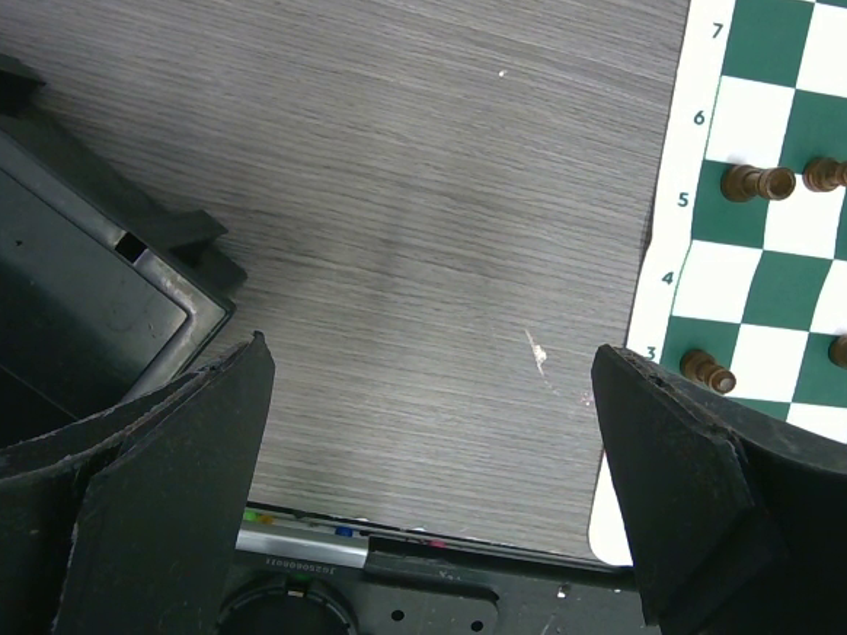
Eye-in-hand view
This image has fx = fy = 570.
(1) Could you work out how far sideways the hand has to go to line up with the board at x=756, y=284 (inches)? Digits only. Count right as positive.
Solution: +5.9
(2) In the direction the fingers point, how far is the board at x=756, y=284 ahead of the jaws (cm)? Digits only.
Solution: 9.2
